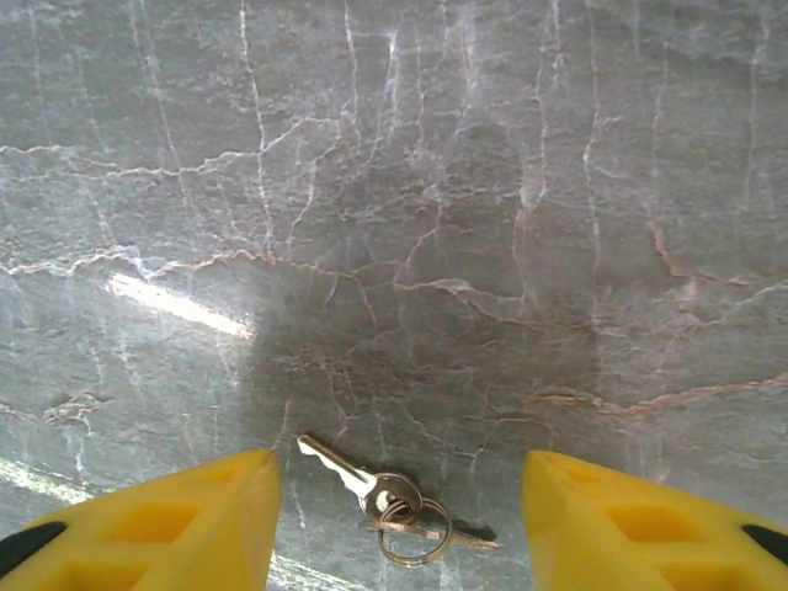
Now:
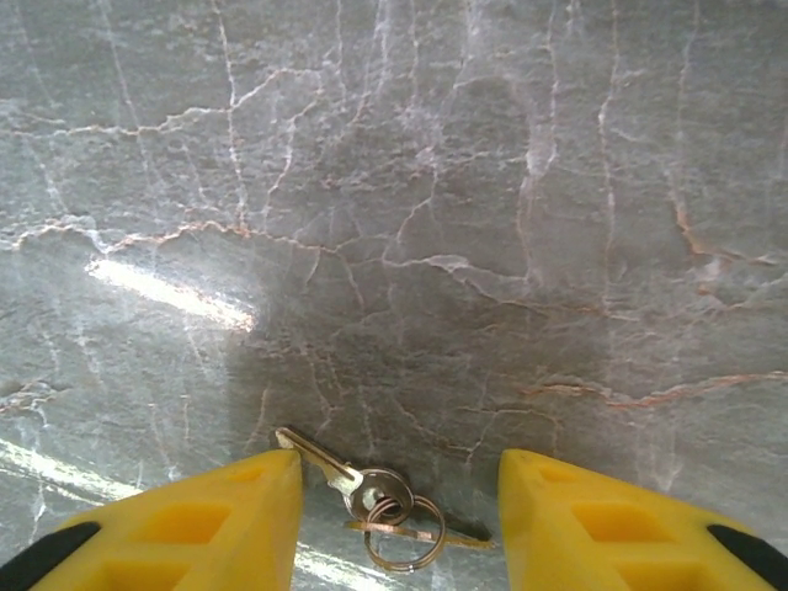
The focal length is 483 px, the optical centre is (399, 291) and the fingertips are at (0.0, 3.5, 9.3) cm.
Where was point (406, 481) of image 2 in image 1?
[416, 485]
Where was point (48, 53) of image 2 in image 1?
[105, 107]
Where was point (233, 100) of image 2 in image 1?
[262, 145]
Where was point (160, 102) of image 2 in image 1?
[199, 147]
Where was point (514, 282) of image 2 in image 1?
[511, 302]
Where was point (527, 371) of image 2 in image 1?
[525, 382]
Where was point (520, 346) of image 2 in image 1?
[518, 360]
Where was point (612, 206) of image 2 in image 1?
[597, 234]
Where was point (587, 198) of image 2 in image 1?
[575, 228]
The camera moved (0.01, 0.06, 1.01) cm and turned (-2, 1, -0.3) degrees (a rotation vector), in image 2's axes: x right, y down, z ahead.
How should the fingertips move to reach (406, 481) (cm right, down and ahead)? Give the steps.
Match in image 1: (416, 485)
Lens distortion: small
Without the rotation = (416, 485) rotated by (2, -1, 0.3) degrees = (406, 466)
Disparity in y = 466 − 481 = -15 px
Pixels from centre = 466 − 291 = 175 px
Depth = (focal length × move down − pixels from centre × move ahead) ÷ disparity = (483 × 0.06 − 175 × 1.01) ÷ (-15) = (28.98 − 176.75) ÷ (-15) = -147.77 ÷ (-15) = 9.9 cm
Right of the camera = (x − centre x) × depth ÷ focal length = (406 − 399) × 9.9 ÷ 483 = 0.1 cm
Down from the camera = (y − centre y) × depth ÷ focal length = (481 − 291) × 9.9 ÷ 483 = 3.9 cm
Offset = (right, down, depth) − fingertips = (0.1, 3.9, 9.9) − (0.0, 3.5, 9.3) = (0.1, 0.4, 0.6) cm
If I closed now, would that point be between the fingertips? yes
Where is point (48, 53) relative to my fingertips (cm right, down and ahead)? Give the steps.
Match in image 1: (105, 107)
Lens distortion: small
Without the rotation = (105, 107) rotated by (2, -1, 0.3) degrees = (90, 84)
Disparity in x = 90 − 48 = 42 px
Pixels from centre = 90 − 399 = -309 px
Depth = (focal length × move right − pixels from centre × move ahead) ÷ disparity = (483 × 0.01 − (-309) × 1.01) ÷ 42 = (4.83 − (-312.09)) ÷ 42 = 316.92 ÷ 42 = 7.5 cm
Right of the camera = (x − centre x) × depth ÷ focal length = (48 − 399) × 7.5 ÷ 483 = -5.5 cm
Down from the camera = (y − centre y) × depth ÷ focal length = (53 − 291) × 7.5 ÷ 483 = -3.7 cm
Offset = (right, down, depth) − fingertips = (-5.5, -3.7, 7.5) − (0.0, 3.5, 9.3) = (-5.5, -7.2, -1.8) cm
If I closed now, would that point be between the fingertips? no
